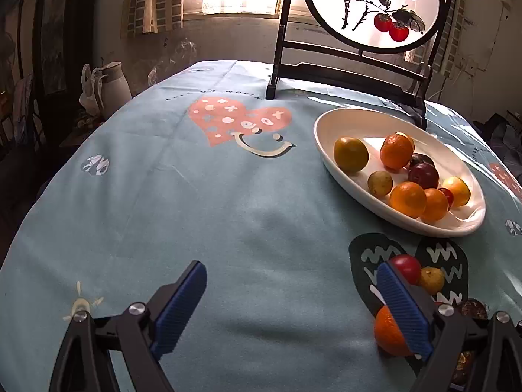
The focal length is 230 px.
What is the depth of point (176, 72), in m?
0.821
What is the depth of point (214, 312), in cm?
13.5
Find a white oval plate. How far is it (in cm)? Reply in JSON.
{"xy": [370, 126], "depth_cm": 34.4}
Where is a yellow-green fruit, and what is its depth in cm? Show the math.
Pixel: (351, 154)
Edge pixels: (351, 137), (351, 173)
Size in the image = 173 − 137 = 36 px
True size ≈ 3.9 cm
Depth = focal length × true size ÷ size in the image = 230 × 3.9 ÷ 36 = 24.9 cm
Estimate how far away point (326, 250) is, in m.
0.185
